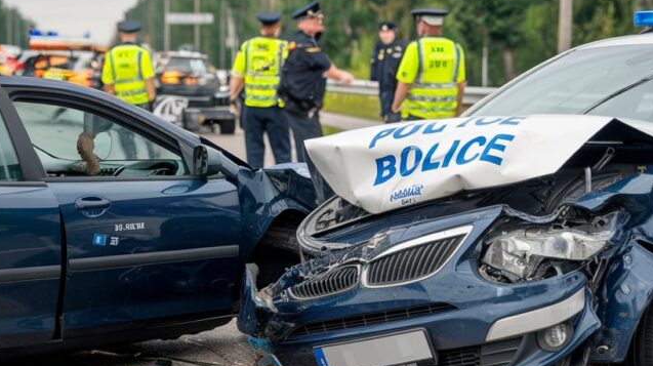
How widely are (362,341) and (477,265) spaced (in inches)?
20.8

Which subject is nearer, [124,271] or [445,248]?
[445,248]

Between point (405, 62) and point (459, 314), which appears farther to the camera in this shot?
point (405, 62)

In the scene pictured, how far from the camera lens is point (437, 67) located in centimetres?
1229

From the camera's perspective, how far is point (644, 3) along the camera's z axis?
112ft

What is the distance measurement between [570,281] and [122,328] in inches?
85.1

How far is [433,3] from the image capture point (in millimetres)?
48253

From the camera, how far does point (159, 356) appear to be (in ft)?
20.8

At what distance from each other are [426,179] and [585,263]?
73 cm

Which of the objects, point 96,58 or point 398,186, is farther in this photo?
point 96,58

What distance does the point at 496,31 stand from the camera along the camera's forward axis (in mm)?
40792

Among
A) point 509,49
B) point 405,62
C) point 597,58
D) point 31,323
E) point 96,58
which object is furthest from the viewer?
point 509,49

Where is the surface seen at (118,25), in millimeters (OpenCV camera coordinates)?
(-2292, -1739, 14383)

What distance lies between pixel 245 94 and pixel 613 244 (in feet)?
27.9

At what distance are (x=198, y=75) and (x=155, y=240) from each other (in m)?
19.0

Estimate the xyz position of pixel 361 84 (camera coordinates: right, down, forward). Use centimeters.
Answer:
(83, -233, 3092)

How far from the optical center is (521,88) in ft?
22.1

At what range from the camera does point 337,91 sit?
120 feet

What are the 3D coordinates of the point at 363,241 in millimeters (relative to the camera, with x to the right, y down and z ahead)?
(146, 231, 5142)

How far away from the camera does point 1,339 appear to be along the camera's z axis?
5.44 meters

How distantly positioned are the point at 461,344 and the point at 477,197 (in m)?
0.68

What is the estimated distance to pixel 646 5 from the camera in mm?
34348

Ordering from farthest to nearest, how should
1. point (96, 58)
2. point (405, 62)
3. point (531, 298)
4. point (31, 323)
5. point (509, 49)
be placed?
point (509, 49) → point (96, 58) → point (405, 62) → point (31, 323) → point (531, 298)
